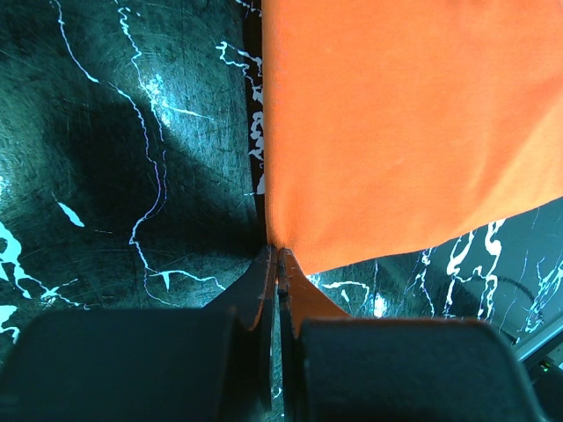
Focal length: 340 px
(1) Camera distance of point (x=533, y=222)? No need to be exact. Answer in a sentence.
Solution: The depth is 28cm.
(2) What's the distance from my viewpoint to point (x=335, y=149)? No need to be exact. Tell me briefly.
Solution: Maybe 14cm.
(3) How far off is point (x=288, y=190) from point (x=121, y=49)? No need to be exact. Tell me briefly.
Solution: About 7cm.
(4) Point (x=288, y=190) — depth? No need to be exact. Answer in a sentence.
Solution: I'd say 14cm.
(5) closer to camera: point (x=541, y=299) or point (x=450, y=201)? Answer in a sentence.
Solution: Point (x=450, y=201) is closest.
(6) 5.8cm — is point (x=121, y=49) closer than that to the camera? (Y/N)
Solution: N
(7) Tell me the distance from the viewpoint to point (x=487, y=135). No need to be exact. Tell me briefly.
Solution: Around 18cm.
